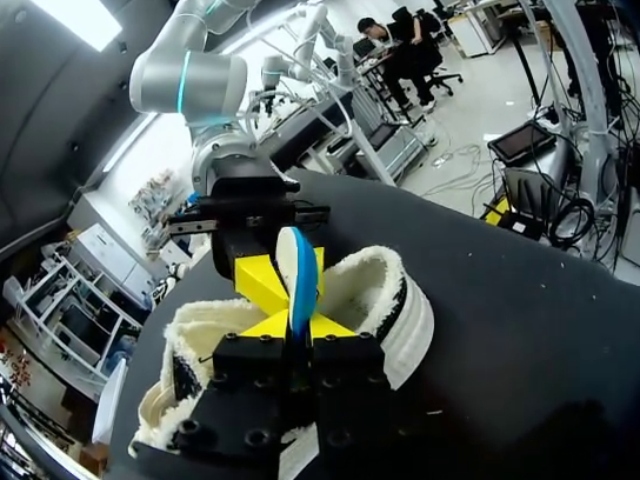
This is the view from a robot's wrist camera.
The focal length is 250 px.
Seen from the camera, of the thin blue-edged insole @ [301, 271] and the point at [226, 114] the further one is the point at [226, 114].
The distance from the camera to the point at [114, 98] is 2.74 metres.
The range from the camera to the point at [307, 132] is 1.20 metres.
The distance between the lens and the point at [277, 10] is 3.27 metres.
